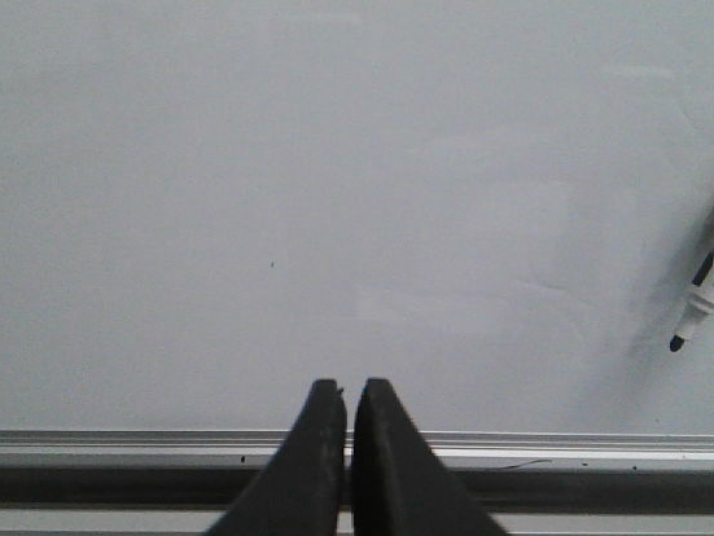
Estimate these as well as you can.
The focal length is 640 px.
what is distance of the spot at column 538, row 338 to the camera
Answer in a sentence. Seen from the camera, the spot at column 538, row 338 lies at a depth of 29.1cm.
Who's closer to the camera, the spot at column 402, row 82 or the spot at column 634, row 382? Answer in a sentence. Depth-wise, of the spot at column 402, row 82 and the spot at column 634, row 382, the nearer is the spot at column 402, row 82.
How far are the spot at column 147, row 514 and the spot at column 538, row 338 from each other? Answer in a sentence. The spot at column 538, row 338 lies at a distance from the spot at column 147, row 514 of about 20.9cm.
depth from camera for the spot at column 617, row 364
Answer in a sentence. Seen from the camera, the spot at column 617, row 364 lies at a depth of 29.8cm.
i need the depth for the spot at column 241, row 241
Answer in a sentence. Relative to the camera, the spot at column 241, row 241 sits at a depth of 27.1cm.
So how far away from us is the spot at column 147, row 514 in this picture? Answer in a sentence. The spot at column 147, row 514 has a depth from the camera of 32.3cm.
